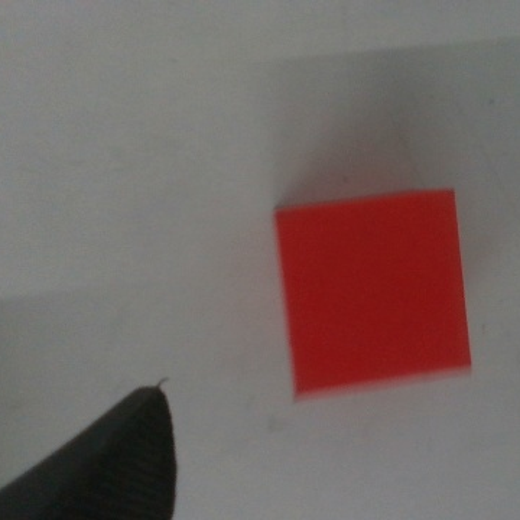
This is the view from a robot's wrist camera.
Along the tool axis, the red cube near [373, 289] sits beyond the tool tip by 6.3 cm.
